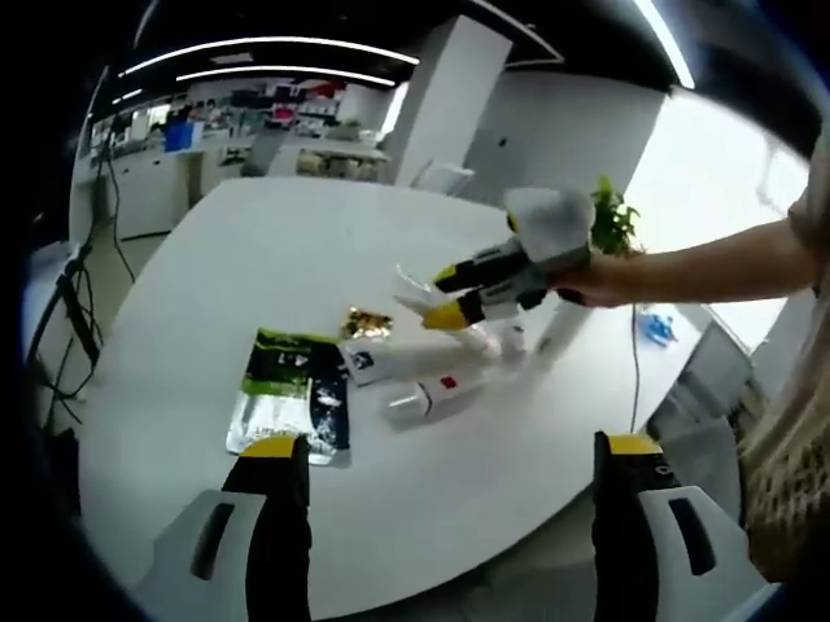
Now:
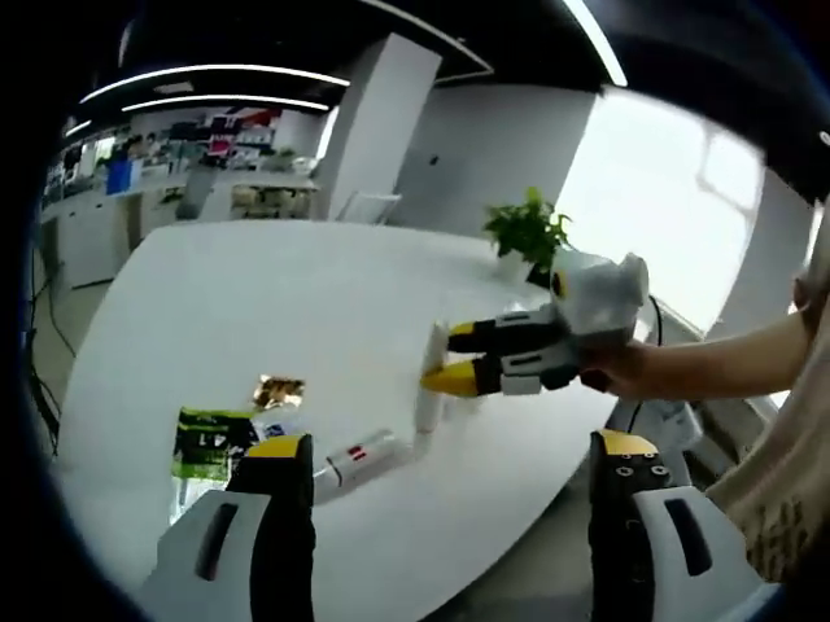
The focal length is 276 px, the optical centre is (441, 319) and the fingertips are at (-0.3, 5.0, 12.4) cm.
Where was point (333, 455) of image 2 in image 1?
[426, 382]
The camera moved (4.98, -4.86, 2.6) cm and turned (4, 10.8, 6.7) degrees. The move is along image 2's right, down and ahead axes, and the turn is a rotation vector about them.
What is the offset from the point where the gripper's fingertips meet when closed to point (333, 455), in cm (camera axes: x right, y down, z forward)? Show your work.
In image 1: (426, 382)
Lens distortion: too large to triangulate
Depth by eye ≈ 23.2 cm
Right of the camera ≈ -10.7 cm
Down from the camera ≈ 13.4 cm
Offset = (right, down, depth) - fingertips = (-10.7, 13.4, 23.2) - (-0.3, 5.0, 12.4) = (-10.4, 8.4, 10.8) cm
Between the fingers? no
